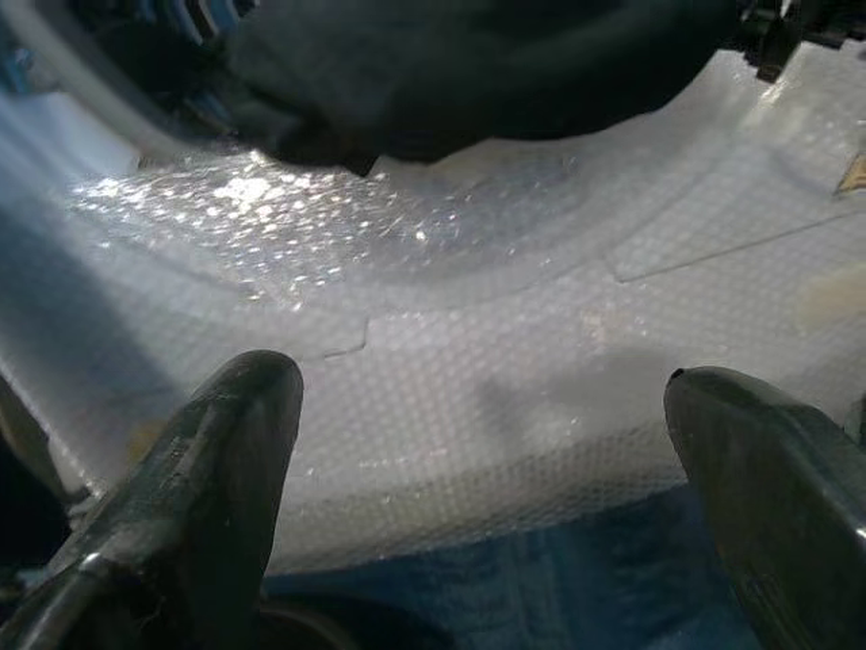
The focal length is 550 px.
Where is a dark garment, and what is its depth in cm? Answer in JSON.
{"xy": [410, 80], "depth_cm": 19.8}
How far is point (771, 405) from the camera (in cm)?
7.4
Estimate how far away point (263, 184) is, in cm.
26.8
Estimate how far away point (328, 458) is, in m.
0.328
